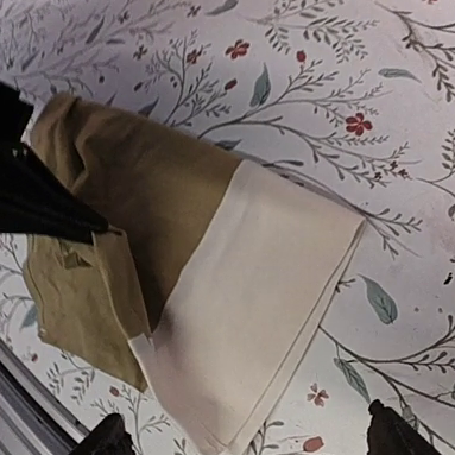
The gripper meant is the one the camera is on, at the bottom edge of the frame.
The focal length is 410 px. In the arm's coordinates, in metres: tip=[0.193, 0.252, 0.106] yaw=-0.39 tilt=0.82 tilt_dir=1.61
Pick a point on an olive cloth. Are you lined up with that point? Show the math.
Olive cloth: pixel (207, 288)
Where the gripper would land if lowered vertically: (335, 386)
Offset right in the picture ≈ -0.066 m
Offset up in the picture ≈ 0.053 m
Picture right, in the arm's axes = (cos(yaw), sin(yaw)) = (cos(-0.39), sin(-0.39)) = (0.925, -0.380)
Picture up, in the arm's axes = (-sin(yaw), cos(yaw)) = (0.380, 0.925)
Move = offset right × picture right + offset up × picture up = -0.066 × (0.925, -0.380) + 0.053 × (0.380, 0.925) = (-0.041, 0.074) m
New position = tip + move = (0.193, 0.252) + (-0.041, 0.074) = (0.152, 0.326) m
Distance to move = √((-0.041)² + 0.074²) = 0.085 m
Lined up (within 0.02 m)? 0.085 ≥ 0.02, so no
